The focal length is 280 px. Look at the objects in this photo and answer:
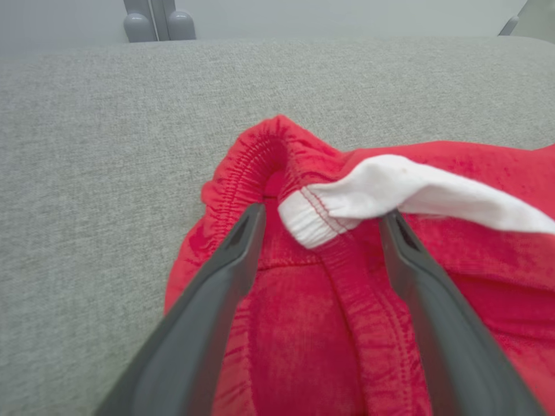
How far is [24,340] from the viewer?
0.104 m

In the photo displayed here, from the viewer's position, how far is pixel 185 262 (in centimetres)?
11.6

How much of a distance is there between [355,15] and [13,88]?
2.050 feet

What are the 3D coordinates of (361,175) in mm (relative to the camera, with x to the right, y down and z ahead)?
(27, -10, 87)

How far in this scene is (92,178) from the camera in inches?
5.50

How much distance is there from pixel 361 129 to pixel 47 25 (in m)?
0.515

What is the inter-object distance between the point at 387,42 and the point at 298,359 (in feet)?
0.955

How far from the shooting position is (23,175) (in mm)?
138

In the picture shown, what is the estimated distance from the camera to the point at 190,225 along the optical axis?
131 millimetres

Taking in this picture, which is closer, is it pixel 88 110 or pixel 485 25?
pixel 88 110

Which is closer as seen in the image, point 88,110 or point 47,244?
point 47,244

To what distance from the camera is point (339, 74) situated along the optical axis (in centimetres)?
21.4

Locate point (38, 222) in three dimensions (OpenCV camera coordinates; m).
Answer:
(-0.099, 0.006, 0.127)

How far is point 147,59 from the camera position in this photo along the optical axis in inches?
7.93

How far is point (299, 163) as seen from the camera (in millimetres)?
100

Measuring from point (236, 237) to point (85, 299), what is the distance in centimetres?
6.6

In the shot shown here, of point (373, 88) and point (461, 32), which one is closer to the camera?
point (373, 88)

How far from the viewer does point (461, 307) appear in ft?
0.197

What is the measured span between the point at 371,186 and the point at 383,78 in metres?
0.172

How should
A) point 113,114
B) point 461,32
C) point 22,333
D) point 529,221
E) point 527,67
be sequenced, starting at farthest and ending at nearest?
point 461,32 → point 527,67 → point 113,114 → point 22,333 → point 529,221

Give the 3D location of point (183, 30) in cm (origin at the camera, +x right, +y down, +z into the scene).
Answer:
(-16.2, -30.9, 49.7)

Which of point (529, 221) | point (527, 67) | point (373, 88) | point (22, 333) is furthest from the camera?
point (527, 67)

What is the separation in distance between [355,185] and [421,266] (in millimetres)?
32
